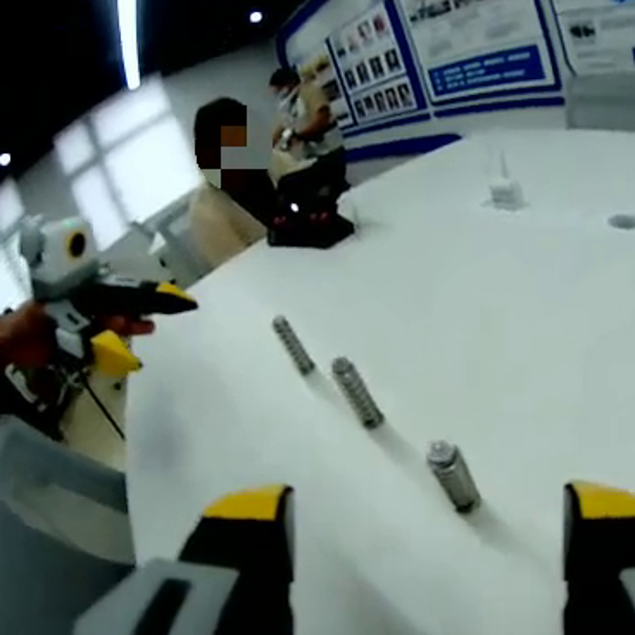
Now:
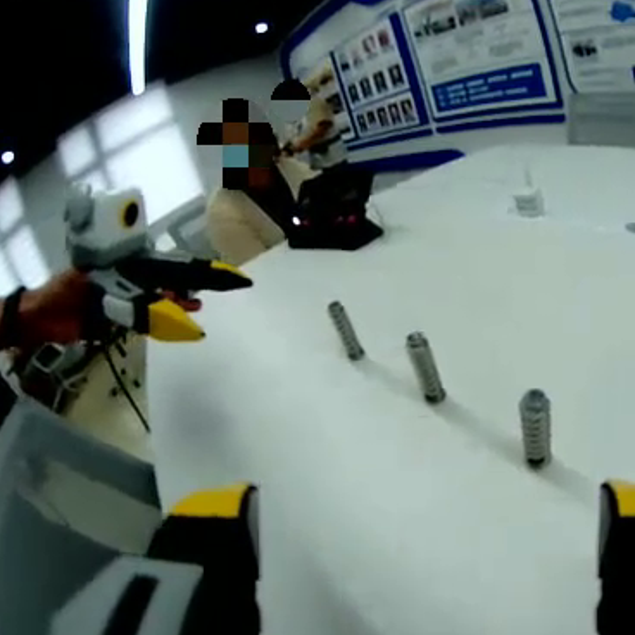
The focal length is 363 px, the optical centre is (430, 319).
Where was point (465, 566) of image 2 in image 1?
[378, 610]
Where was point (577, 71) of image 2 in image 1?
[575, 53]
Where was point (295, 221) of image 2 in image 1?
[274, 219]
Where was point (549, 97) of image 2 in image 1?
[548, 79]
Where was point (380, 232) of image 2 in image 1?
[353, 228]
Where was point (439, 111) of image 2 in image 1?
[436, 95]
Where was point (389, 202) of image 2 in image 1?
[363, 197]
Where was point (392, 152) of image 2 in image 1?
[390, 138]
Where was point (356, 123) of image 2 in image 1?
[353, 109]
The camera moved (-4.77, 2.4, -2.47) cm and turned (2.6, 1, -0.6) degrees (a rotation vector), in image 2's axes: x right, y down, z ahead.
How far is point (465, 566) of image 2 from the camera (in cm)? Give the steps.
Same point in image 1: (378, 610)
Lens distortion: too large to triangulate
Estimated depth ≈ 15.4 cm
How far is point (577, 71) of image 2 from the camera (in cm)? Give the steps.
Same point in image 1: (575, 53)
Lens distortion: too large to triangulate
Estimated depth ≈ 163.5 cm
